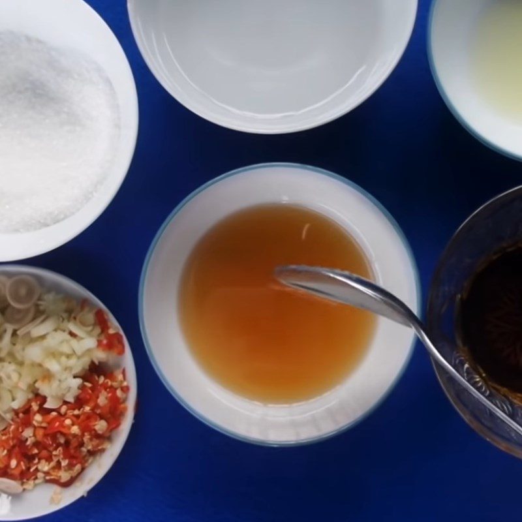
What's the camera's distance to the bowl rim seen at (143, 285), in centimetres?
38.8 centimetres
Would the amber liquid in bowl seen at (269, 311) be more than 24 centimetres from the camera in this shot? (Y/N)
Y
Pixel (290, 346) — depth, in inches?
16.2 inches
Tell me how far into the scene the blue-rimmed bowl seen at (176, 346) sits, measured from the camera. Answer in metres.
0.407 metres
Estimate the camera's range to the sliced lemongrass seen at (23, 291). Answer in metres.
0.403 metres
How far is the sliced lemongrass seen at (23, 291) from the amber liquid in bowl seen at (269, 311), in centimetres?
10.3 centimetres
